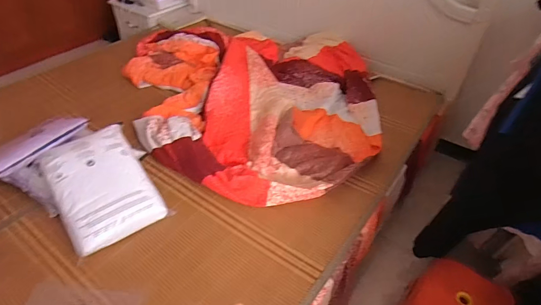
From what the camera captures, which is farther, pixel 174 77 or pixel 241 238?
pixel 174 77

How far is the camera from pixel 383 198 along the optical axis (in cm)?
121.0

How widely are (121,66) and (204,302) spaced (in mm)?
1449

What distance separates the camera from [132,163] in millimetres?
1112

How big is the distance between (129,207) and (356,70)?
1277 millimetres

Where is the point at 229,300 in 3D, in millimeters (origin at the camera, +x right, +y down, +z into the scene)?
(-107, 383, 890)

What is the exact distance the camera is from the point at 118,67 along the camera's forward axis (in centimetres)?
185.7

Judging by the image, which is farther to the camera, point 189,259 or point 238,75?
point 238,75

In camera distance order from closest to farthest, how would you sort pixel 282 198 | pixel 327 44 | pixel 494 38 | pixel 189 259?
pixel 189 259
pixel 282 198
pixel 494 38
pixel 327 44

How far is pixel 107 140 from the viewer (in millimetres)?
1111

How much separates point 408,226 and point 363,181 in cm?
67.8

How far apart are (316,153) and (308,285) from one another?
0.552 m

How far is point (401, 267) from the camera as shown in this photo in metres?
1.685

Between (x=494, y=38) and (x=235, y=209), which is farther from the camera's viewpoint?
(x=494, y=38)

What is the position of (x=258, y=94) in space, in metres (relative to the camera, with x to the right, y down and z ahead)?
(-0.056, -0.275, 1.622)

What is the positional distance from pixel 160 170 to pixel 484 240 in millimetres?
1221

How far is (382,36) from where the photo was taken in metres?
2.131

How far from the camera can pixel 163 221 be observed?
1097mm

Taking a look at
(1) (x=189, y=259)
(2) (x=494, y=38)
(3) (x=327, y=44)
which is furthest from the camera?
(3) (x=327, y=44)

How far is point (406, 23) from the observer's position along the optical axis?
198.8 centimetres

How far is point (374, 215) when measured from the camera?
118.2cm

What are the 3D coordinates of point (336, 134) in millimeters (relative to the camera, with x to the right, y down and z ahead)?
(282, -76, 1479)

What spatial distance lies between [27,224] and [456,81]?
1.995 meters
